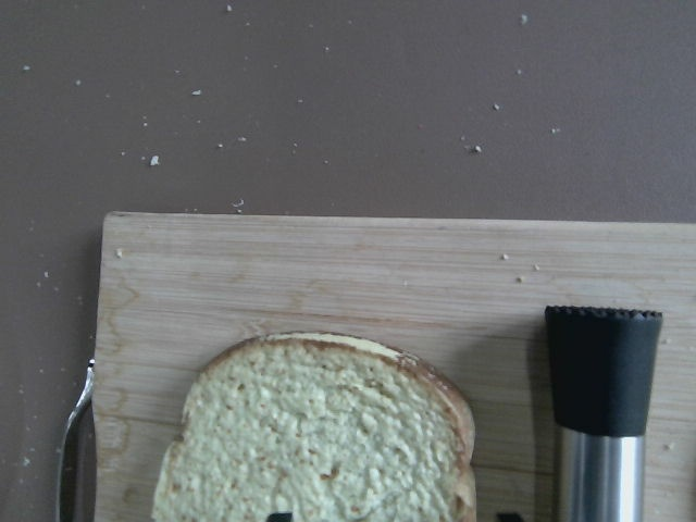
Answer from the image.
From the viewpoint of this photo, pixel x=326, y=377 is 171 mm away.
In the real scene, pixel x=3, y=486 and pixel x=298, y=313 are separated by 176 mm, point to point.
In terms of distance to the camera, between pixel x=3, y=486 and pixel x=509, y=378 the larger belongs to pixel x=3, y=486.
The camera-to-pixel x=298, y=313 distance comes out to 194 mm.
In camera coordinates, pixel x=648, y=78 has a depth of 188 mm.
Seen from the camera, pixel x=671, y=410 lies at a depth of 164 mm.
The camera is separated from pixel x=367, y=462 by 166 mm.
